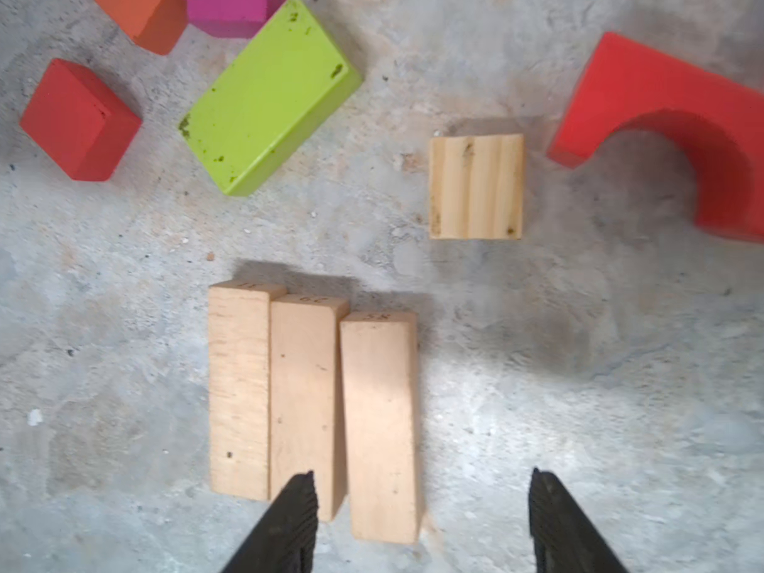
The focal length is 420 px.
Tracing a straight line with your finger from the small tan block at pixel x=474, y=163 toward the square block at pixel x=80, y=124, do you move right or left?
left
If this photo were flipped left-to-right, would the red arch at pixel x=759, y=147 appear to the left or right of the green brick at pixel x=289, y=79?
left
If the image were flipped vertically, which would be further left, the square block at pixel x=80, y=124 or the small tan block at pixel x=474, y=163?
the square block
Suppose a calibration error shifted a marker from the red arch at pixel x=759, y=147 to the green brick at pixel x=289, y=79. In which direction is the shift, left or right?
left
